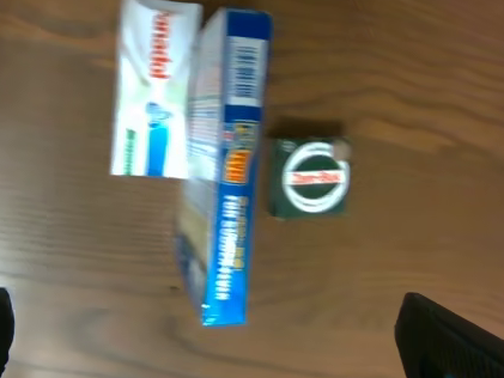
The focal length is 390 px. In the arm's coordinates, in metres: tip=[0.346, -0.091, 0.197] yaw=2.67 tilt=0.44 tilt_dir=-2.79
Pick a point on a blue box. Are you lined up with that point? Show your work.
Blue box: pixel (225, 170)
Spot straight below the gripper: (121, 194)
Gap right in the picture ≈ 0.045 m
Gap up in the picture ≈ 0.027 m
Picture right, in the arm's axes = (cos(yaw), sin(yaw)) = (cos(2.67), sin(2.67)) = (-0.891, 0.454)
Picture up, in the arm's axes = (-sin(yaw), cos(yaw)) = (-0.454, -0.891)
Move = gap right · picture right + gap up · picture up = 0.045 · (-0.891, 0.454) + 0.027 · (-0.454, -0.891) = (-0.052, -0.004) m
Goal = tip + move = (0.346, -0.091) + (-0.052, -0.004) = (0.294, -0.095) m
Length of the move = √((-0.052)² + (-0.004)²) = 0.052 m
Lined up (within 0.02 m)? 0.052 ≥ 0.02, so no
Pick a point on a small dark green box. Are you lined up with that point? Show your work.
Small dark green box: pixel (311, 180)
Spot straight below the gripper: (121, 194)
Gap right in the picture ≈ 0.145 m
Gap up in the picture ≈ 0.011 m
Picture right, in the arm's axes = (cos(yaw), sin(yaw)) = (cos(2.67), sin(2.67)) = (-0.891, 0.454)
Picture up, in the arm's axes = (-sin(yaw), cos(yaw)) = (-0.454, -0.891)
Move = gap right · picture right + gap up · picture up = 0.145 · (-0.891, 0.454) + 0.011 · (-0.454, -0.891) = (-0.134, 0.056) m
Goal = tip + move = (0.346, -0.091) + (-0.134, 0.056) = (0.212, -0.035) m
Length of the move = √((-0.134)² + 0.056²) = 0.145 m
Lined up (within 0.02 m)? 0.145 ≥ 0.02, so no
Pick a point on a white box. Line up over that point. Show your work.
White box: pixel (157, 85)
Spot straight below the gripper: (121, 194)
Gap right in the picture ≈ 0.021 m
Gap up in the picture ≈ 0.077 m
Picture right, in the arm's axes = (cos(yaw), sin(yaw)) = (cos(2.67), sin(2.67)) = (-0.891, 0.454)
Picture up, in the arm's axes = (-sin(yaw), cos(yaw)) = (-0.454, -0.891)
Move = gap right · picture right + gap up · picture up = 0.021 · (-0.891, 0.454) + 0.077 · (-0.454, -0.891) = (-0.054, -0.059) m
Goal = tip + move = (0.346, -0.091) + (-0.054, -0.059) = (0.292, -0.150) m
Length of the move = √((-0.054)² + (-0.059)²) = 0.080 m
Lined up already (within 0.02 m)? 0.080 ≥ 0.02, so no
